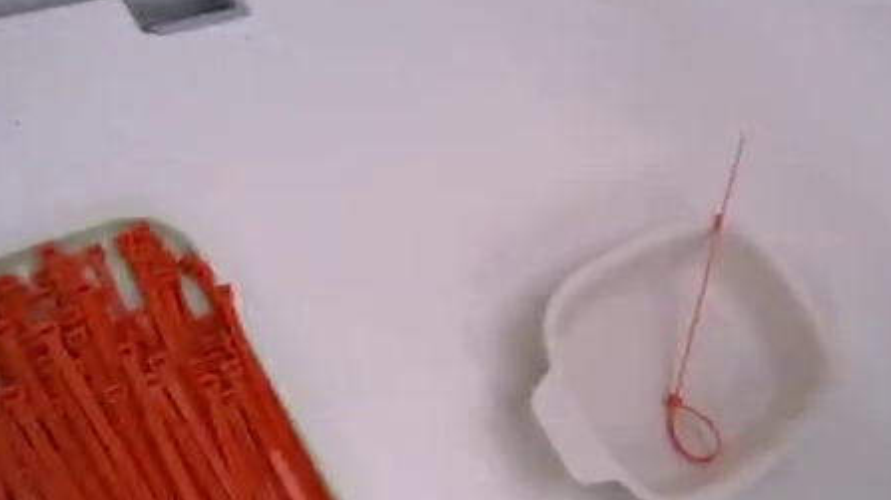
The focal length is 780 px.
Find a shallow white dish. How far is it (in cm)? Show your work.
Position in the image: (616, 319)
Opposite edges: (604, 255), (750, 483)
Size in pixels = √((750 − 604)² + (483 − 255)²) = 271 px
Physical size ≈ 15.2 cm
Depth = focal length × physical size ÷ size in pixels = 780 × 15.2 ÷ 271 = 43.7 cm
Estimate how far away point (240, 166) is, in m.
0.424
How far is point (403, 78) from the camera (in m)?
0.485
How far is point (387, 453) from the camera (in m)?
0.398
